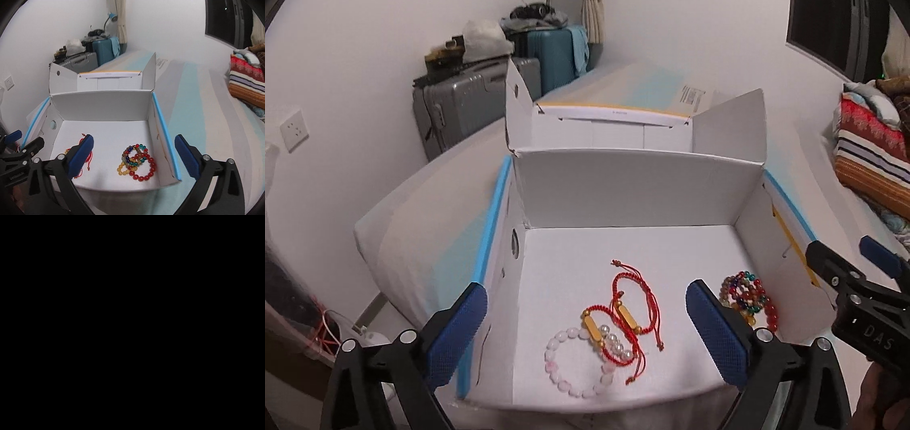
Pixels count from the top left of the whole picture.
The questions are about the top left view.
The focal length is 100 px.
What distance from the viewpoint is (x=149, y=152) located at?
0.260 metres

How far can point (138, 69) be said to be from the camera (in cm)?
78.4

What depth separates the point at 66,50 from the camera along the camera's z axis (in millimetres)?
645

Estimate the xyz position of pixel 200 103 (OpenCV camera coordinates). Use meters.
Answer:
(0.348, -0.025, 0.465)

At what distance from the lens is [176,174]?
0.119m

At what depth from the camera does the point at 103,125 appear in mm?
327

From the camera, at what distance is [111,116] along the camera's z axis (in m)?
0.327

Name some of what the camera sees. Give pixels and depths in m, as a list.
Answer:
- soft bed [199, 116]: 0.382 m

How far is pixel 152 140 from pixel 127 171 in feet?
0.364

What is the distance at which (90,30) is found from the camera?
2.833 feet

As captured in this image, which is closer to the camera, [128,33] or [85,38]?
[85,38]

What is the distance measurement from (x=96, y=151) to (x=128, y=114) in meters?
0.153

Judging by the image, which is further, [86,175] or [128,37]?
[128,37]

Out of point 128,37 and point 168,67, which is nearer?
point 168,67

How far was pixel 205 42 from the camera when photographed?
0.768m

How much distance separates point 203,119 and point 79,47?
1.052 m

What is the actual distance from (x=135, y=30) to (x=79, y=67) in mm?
848

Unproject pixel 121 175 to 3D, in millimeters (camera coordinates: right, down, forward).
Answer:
(-34, 167, 209)
